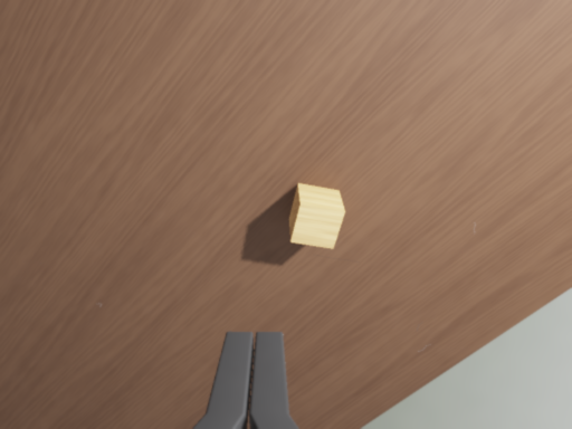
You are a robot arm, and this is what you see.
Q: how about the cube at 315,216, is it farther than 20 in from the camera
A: No
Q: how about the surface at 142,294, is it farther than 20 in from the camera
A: No
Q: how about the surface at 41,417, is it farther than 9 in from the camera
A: Yes
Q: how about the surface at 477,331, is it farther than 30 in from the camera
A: No
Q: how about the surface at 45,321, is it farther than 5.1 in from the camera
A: Yes
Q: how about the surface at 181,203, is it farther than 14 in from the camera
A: No
